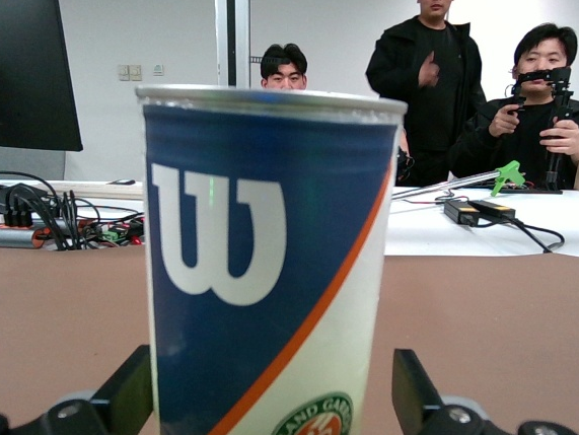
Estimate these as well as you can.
> Give me the difference in range between the point at (23,134) and the point at (345,372), the first being farther.
A. 28.8 in
B. 51.6 in
A.
> between the point at (374,188) and the point at (445,132) which is further from camera
A. the point at (445,132)
B. the point at (374,188)
A.
> What depth would a depth sensor at the camera report for the point at (347,259)?
A. 1.8 in
B. 0.4 in
C. 0.9 in
D. 3.7 in
D.
